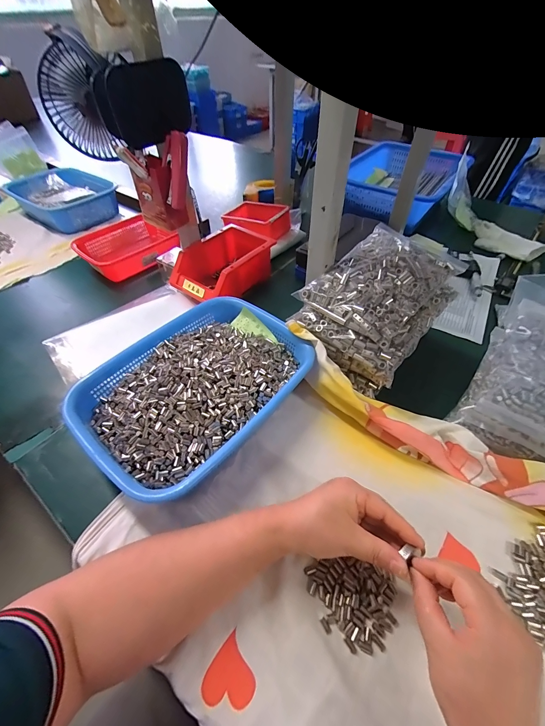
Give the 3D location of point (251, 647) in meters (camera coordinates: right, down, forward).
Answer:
(-0.018, 0.254, 0.270)

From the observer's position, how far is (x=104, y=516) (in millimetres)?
332

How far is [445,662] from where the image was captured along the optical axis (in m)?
0.207

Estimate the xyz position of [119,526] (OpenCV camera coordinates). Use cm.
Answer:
(-16.5, 17.7, 32.7)

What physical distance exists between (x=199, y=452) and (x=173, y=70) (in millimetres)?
522

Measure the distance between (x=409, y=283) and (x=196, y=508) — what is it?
1.269ft

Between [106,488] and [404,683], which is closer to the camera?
[404,683]

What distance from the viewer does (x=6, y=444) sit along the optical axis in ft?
1.304

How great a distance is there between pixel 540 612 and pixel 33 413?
24.80 inches

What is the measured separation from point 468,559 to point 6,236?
111.7cm

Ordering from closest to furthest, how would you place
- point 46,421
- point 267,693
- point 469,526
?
1. point 267,693
2. point 469,526
3. point 46,421

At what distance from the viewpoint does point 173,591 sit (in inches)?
9.70

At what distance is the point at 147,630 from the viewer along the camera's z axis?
23.4cm

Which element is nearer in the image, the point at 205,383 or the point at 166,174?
the point at 205,383

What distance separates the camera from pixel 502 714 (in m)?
0.183

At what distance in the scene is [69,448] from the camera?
0.390 meters

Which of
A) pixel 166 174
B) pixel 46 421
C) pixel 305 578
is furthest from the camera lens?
pixel 166 174

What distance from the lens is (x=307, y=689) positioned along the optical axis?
0.820 feet

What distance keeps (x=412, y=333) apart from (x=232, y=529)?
0.316 metres

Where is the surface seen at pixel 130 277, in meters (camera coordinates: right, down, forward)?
(-0.306, -0.184, 0.650)

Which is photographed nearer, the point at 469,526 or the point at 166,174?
the point at 469,526

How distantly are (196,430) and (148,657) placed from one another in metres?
0.193

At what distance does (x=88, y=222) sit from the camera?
2.555 ft
